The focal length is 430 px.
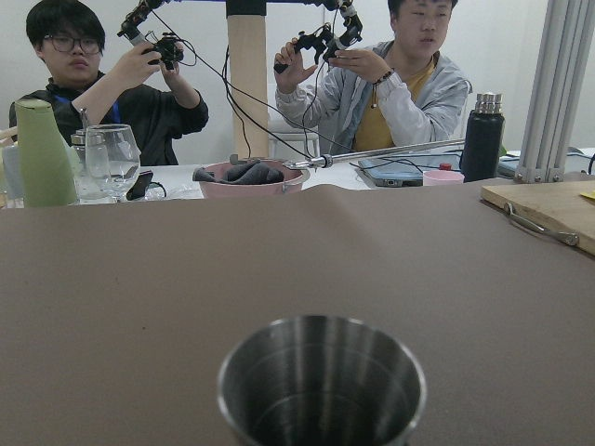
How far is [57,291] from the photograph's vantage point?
1.220ft

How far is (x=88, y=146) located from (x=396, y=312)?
20.73 inches

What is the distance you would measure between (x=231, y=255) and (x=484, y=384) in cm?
26.0

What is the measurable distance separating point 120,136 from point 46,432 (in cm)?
50.8

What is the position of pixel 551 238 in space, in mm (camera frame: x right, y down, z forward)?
(280, 14, 477)

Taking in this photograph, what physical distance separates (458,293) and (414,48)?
1201mm

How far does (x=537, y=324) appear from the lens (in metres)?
0.323

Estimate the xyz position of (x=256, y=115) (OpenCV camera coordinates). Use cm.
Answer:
(-11.3, -29.6, 116.5)

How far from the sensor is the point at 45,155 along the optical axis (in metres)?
0.610

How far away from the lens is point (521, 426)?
233 millimetres

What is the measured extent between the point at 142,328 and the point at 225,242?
0.543 feet

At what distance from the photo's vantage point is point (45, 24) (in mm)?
1221

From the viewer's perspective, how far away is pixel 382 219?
0.535 m

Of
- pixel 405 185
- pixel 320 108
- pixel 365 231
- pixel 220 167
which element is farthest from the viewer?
pixel 320 108

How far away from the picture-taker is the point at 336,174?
1.171 meters

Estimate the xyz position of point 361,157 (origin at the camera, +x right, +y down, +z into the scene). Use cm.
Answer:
(13.1, -14.2, 90.1)

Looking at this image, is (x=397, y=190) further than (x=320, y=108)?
No

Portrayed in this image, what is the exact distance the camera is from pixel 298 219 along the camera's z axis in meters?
0.535

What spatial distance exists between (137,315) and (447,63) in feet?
4.531

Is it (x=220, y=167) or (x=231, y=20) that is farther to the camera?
(x=231, y=20)

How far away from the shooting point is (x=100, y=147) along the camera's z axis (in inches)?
25.44

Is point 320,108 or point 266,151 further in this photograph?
point 320,108

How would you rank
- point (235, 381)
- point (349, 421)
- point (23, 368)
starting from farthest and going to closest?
point (23, 368), point (349, 421), point (235, 381)
